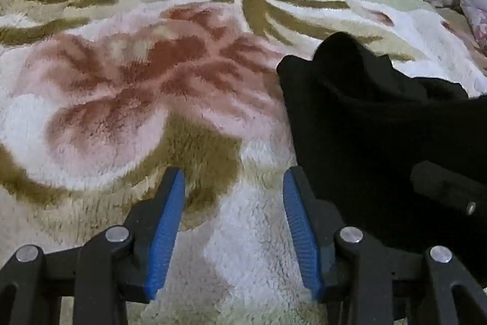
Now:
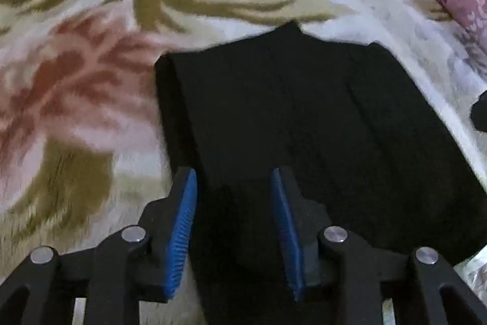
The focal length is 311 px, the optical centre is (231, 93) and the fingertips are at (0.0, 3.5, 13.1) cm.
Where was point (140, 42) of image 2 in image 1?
[255, 45]
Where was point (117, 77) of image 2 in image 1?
[238, 72]
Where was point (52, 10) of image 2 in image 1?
out of view
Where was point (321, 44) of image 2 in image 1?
[407, 79]
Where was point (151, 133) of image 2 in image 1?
[276, 129]
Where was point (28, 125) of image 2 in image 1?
[145, 97]
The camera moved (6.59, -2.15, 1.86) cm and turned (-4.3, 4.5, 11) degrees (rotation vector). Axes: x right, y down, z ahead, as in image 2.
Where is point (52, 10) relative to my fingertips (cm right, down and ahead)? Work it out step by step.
In image 1: out of view, so can't triangulate
Depth ≈ 27.2 cm
Right of the camera ≈ -18.4 cm
Down from the camera ≈ -8.6 cm
From the fingertips = (right, down, depth) − fingertips = (-18.4, -8.6, 27.2) − (0.0, 3.5, 13.1) = (-18.4, -12.1, 14.1) cm
If I closed now, would that point be between the fingertips? no
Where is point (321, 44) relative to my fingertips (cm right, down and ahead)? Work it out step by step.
In image 1: (407, 79)
Lens distortion: too large to triangulate
Depth ≈ 25.1 cm
Right of the camera ≈ 7.6 cm
Down from the camera ≈ -4.2 cm
From the fingertips = (right, down, depth) − fingertips = (7.6, -4.2, 25.1) − (0.0, 3.5, 13.1) = (7.6, -7.7, 12.0) cm
If I closed now, would that point be between the fingertips? no
